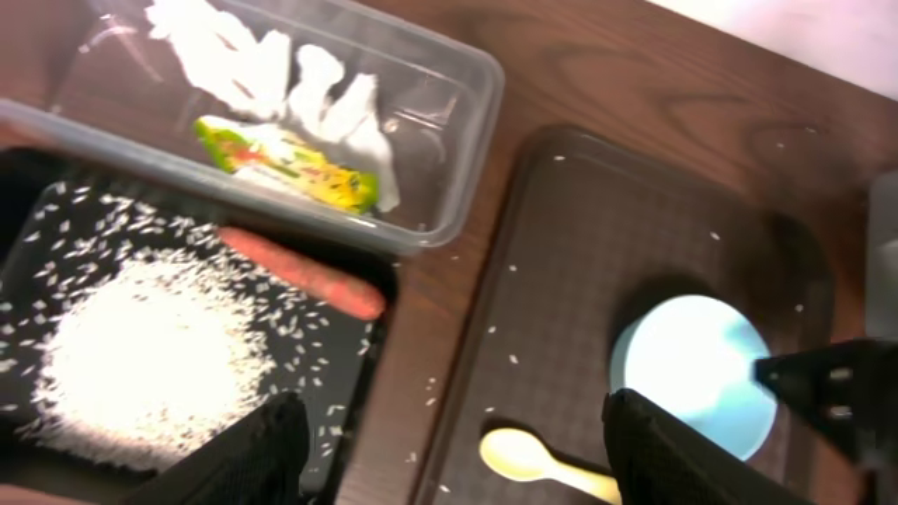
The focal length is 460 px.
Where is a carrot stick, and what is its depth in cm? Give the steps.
Location: (303, 274)
Endpoints: (219, 229), (382, 311)
Apparent span = √((382 − 219)² + (311 − 229)²) = 182 px
Actual span ≈ 13.1 cm
Depth = focal length × actual span / apparent span = 460 × 13.1 / 182 = 33.1 cm
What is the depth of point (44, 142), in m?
0.319
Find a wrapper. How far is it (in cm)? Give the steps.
Location: (288, 159)
Endpoints: (195, 130), (376, 192)
Apparent span = √((376 − 195)² + (192 − 130)²) = 191 px
Actual span ≈ 12.7 cm
Depth = focal length × actual span / apparent span = 460 × 12.7 / 191 = 30.6 cm
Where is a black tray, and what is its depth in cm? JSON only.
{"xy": [47, 199], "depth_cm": 31.5}
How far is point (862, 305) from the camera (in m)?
0.415
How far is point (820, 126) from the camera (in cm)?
44.9
